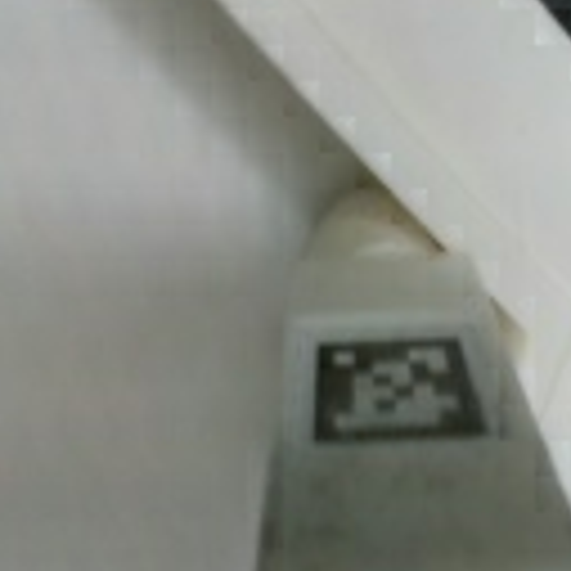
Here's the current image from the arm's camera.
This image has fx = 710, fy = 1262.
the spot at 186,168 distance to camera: 145 mm
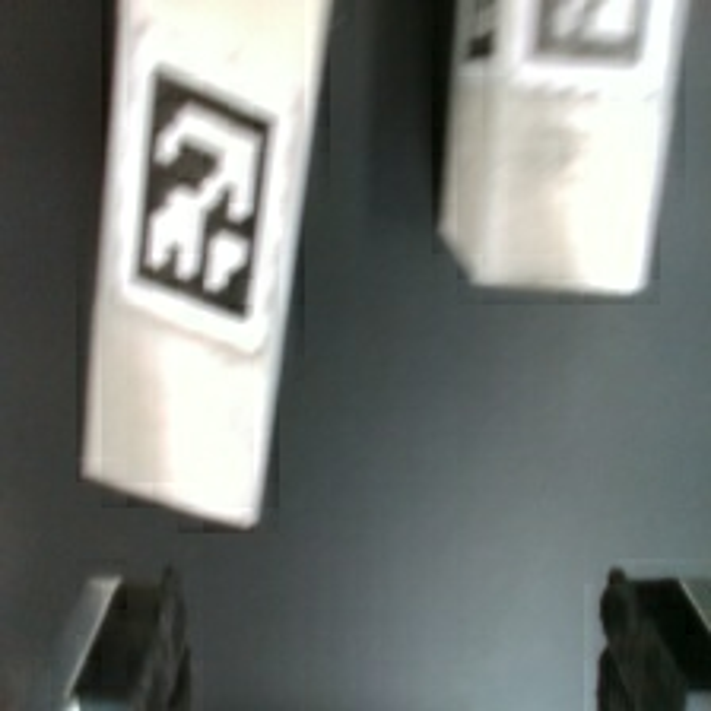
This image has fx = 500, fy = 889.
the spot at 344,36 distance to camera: 108 mm
